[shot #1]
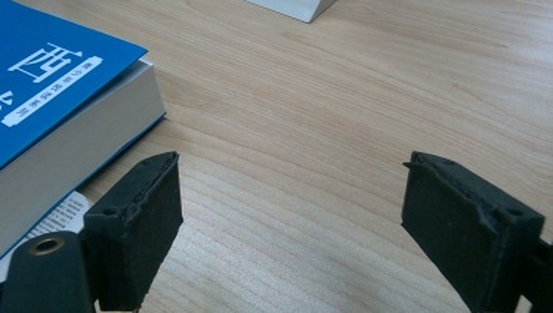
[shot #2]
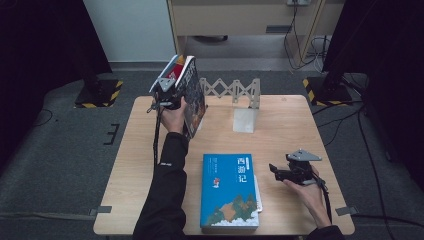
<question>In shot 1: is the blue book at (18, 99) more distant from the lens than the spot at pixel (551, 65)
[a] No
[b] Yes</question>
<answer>[a] No</answer>
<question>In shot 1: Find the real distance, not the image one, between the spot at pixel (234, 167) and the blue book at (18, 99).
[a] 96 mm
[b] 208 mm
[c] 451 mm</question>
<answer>[a] 96 mm</answer>
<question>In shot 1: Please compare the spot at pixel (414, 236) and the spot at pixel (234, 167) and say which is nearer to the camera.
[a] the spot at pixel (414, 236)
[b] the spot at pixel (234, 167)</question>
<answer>[a] the spot at pixel (414, 236)</answer>
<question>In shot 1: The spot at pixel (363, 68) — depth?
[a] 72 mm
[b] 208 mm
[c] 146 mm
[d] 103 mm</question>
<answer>[b] 208 mm</answer>
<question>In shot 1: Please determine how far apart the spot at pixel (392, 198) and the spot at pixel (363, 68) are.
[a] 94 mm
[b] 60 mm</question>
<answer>[a] 94 mm</answer>
